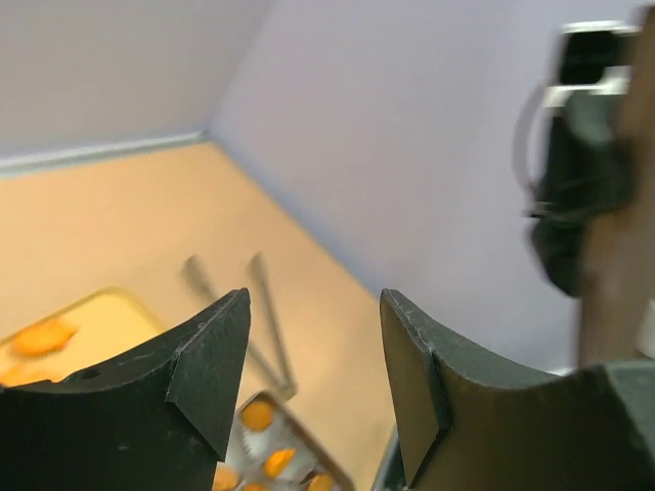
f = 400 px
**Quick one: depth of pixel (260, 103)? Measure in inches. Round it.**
Roughly 36 inches from the viewpoint.

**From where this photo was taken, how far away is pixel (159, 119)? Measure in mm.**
Depth: 820 millimetres.

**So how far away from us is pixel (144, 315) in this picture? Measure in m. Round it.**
That's 0.55 metres.

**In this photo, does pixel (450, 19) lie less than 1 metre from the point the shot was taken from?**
yep

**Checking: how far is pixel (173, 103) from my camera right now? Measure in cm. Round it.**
82 centimetres.

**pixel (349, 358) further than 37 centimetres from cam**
yep

